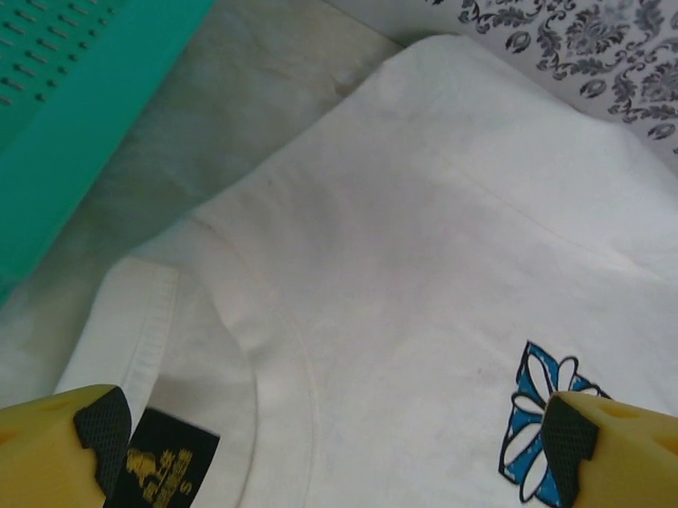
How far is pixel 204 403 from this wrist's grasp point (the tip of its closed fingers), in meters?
0.104

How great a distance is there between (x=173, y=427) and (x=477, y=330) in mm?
162

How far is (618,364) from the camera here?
0.259 m

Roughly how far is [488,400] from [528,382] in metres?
0.030

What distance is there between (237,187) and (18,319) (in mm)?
108

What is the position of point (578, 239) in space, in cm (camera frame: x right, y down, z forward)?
(16.7, -1.2, 28.0)

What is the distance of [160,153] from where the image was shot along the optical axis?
0.669 ft

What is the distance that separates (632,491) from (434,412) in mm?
148

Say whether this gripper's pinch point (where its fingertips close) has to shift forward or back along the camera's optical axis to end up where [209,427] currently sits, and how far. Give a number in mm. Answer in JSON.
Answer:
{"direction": "forward", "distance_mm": 82}

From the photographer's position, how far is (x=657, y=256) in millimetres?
302

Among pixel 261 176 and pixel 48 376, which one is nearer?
pixel 48 376

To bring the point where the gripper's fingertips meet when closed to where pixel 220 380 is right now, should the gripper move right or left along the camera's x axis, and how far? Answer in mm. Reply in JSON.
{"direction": "left", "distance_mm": 50}

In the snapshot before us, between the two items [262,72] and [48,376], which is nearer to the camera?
[48,376]

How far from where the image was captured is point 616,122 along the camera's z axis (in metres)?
0.283

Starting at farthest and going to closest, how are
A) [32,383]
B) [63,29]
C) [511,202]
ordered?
1. [511,202]
2. [63,29]
3. [32,383]

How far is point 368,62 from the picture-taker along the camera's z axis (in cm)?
26.5

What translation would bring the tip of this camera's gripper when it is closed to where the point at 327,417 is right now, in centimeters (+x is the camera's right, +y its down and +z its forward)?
(-0.3, 4.0, 9.9)

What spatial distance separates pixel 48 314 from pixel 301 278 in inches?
4.29

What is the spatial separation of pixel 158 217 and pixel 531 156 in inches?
9.63

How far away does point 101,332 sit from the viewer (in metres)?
0.172

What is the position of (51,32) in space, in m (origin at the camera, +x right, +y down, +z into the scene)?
(-0.139, -0.112, 0.205)

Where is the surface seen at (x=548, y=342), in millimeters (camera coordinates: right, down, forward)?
(129, 51, 247)

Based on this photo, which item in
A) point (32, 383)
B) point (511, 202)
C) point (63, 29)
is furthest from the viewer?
point (511, 202)

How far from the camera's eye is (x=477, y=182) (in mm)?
265

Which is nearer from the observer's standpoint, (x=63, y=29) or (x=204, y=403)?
(x=204, y=403)

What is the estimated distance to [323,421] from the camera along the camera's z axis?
19.1cm

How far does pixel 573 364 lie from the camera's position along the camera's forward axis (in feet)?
0.814
